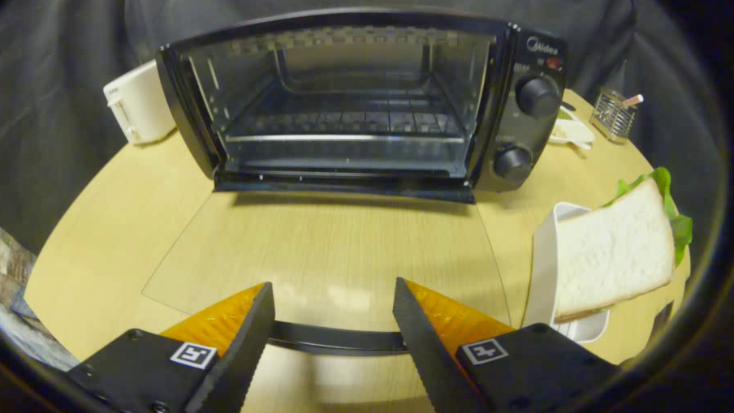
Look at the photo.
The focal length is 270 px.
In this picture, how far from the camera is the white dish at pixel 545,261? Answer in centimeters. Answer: Close to 18.0 centimeters.
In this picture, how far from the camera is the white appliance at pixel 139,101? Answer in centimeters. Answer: Close to 30.4 centimeters.
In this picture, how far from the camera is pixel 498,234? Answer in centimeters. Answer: Close to 23.9 centimeters.
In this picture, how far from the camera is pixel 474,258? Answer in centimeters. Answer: Close to 22.4 centimeters.
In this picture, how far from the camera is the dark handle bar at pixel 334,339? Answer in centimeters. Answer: Close to 15.4 centimeters.
